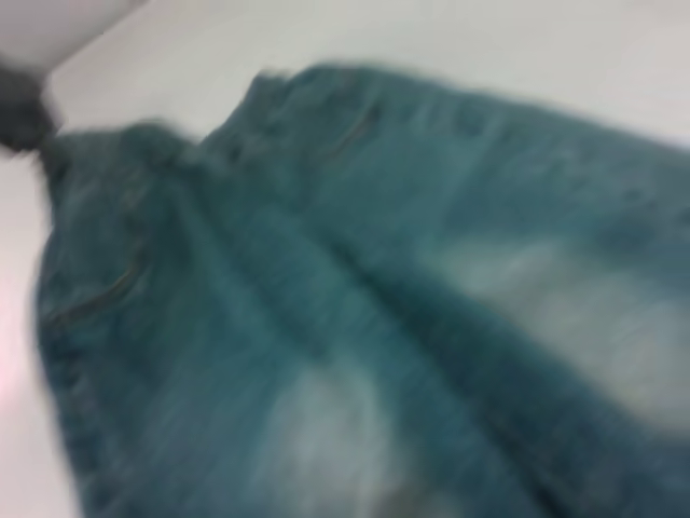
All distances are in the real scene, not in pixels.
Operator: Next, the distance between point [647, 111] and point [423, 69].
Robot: Approximately 18 cm.
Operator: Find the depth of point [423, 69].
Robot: About 51 cm.
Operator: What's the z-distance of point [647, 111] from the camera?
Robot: It's 40 cm away.
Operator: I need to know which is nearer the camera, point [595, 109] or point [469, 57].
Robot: Point [595, 109], it seems.
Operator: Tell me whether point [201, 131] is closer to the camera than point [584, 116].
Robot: No.
